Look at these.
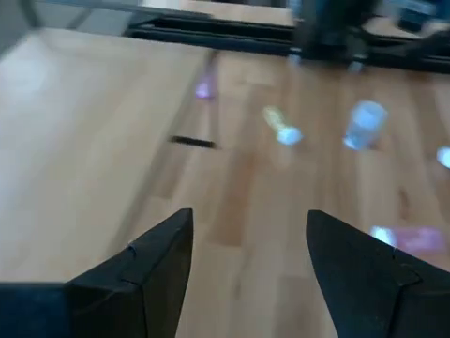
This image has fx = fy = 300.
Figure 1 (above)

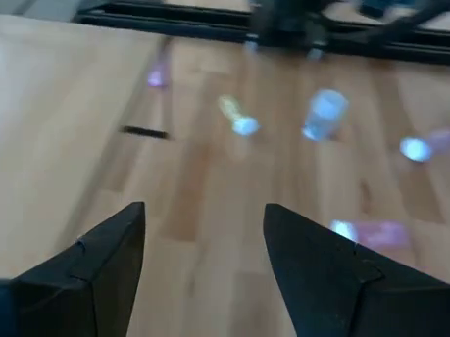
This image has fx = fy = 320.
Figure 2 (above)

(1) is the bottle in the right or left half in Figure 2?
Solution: right
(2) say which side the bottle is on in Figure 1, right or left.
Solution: right
